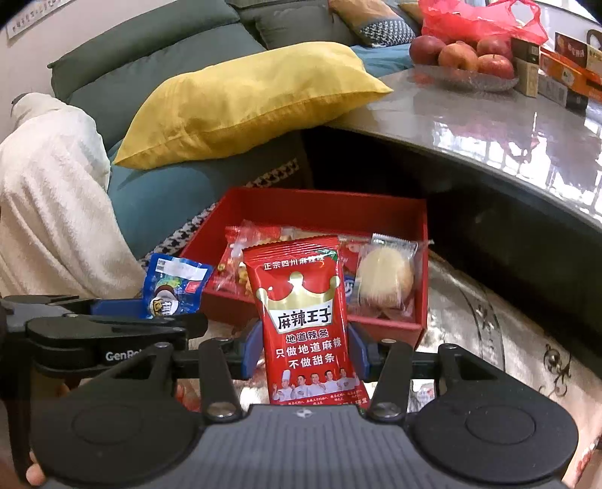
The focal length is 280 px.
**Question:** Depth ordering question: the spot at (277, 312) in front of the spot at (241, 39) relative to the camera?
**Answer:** Yes.

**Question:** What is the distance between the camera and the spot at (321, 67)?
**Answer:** 285mm.

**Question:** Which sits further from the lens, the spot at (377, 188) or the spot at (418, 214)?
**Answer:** The spot at (377, 188).

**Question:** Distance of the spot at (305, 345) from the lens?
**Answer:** 142mm.

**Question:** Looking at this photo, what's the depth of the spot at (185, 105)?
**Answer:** 330mm.

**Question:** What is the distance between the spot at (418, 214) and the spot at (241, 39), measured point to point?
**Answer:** 1064mm.

